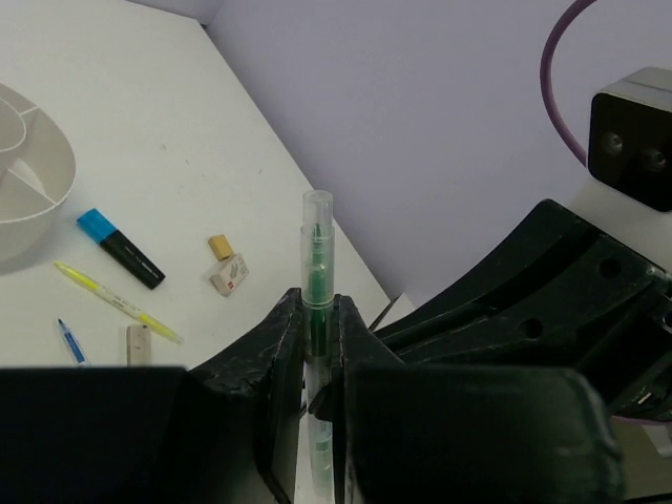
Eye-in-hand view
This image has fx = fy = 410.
Query: can u tell if the round white container at 36,152 is left or right of gripper
Answer in JSON.
Result: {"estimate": "left"}
Query: How much reach is still needed along the approach axis to get level with the round white container at 36,152? Answer in cm. Answer in JSON.
Result: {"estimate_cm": 23.0}
Query: How far does the thin green pen at 316,246 lie from the point of view of this shot? Answer in cm. Answer in JSON.
Result: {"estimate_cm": 11.4}
